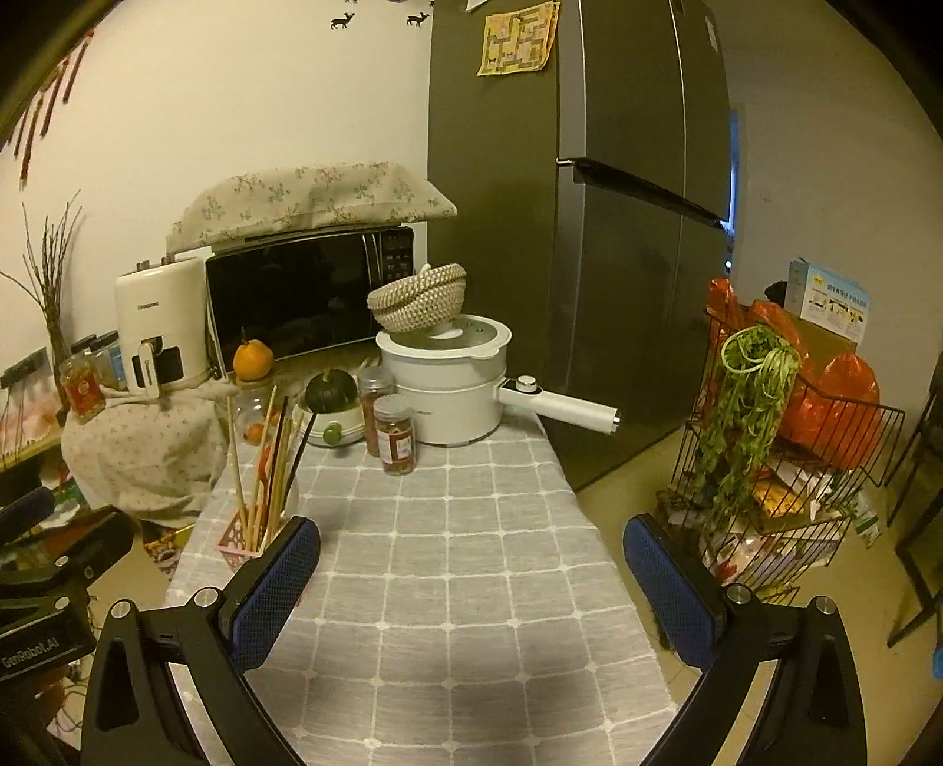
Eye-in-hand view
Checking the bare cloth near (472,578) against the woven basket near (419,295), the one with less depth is the bare cloth.
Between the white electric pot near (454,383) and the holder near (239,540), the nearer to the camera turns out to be the holder.
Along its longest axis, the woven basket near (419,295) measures 160 mm.
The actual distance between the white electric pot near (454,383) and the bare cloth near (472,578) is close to 288 mm.
